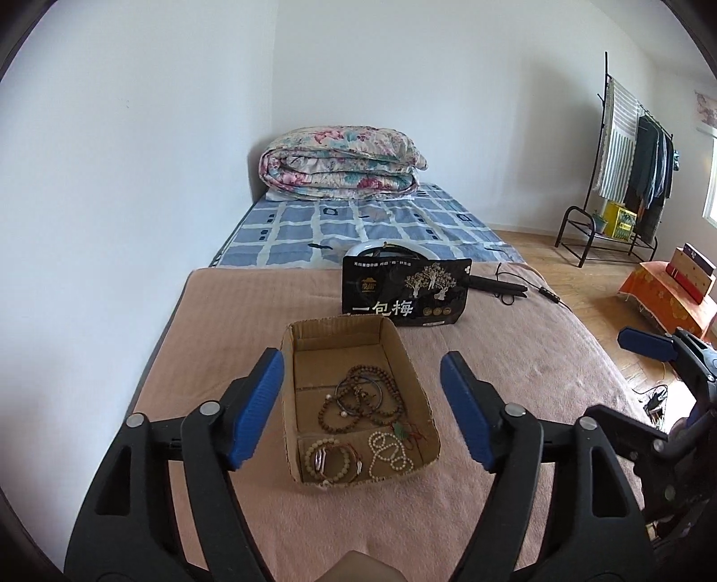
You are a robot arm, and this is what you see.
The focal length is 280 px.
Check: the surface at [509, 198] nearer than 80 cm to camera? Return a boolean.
false

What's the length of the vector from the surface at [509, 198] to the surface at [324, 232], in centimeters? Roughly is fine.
Roughly 160 cm.

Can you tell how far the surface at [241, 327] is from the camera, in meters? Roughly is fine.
Close to 0.49 m.

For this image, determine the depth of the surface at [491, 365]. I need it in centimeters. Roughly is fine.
Depth: 44 cm.

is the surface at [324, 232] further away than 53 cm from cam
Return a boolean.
true

